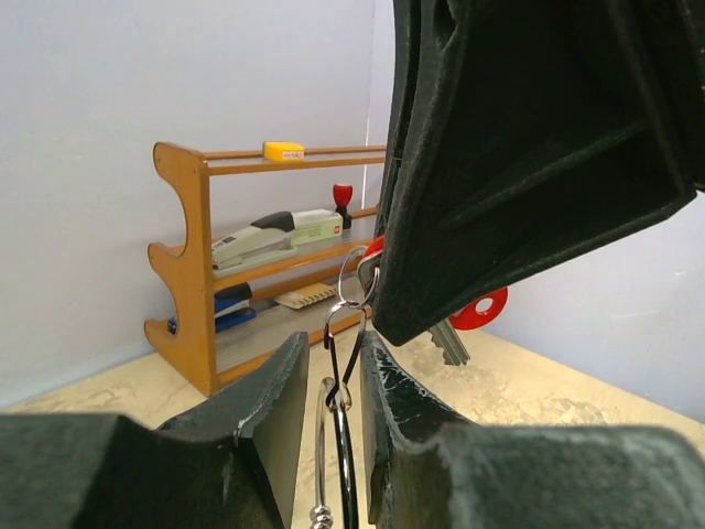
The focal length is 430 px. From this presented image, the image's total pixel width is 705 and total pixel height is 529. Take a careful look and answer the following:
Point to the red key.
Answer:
(481, 312)

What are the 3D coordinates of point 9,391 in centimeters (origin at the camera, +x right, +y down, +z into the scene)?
(-44.5, 15.8, 54.1)

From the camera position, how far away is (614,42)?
74 millimetres

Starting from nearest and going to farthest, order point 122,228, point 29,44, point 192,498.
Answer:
point 192,498, point 29,44, point 122,228

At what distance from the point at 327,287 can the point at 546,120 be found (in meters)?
0.78

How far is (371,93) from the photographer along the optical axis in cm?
86.2

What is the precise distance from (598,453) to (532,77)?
75 millimetres

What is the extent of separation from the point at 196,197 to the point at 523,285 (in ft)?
1.80

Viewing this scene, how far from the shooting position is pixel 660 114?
3.11 inches

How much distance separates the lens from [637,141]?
8.8 centimetres

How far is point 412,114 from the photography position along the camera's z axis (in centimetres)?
9.4

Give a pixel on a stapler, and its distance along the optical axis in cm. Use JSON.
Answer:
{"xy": [277, 234], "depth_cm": 59.7}

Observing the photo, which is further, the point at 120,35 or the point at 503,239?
the point at 120,35

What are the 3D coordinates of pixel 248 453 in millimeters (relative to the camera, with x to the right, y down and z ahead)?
(-16, 27, 62)

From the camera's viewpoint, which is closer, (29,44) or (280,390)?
(280,390)

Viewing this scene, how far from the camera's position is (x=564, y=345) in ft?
2.33

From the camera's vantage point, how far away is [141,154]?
578 mm

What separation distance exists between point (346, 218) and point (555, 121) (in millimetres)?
678

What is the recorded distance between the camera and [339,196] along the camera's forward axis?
2.436 feet
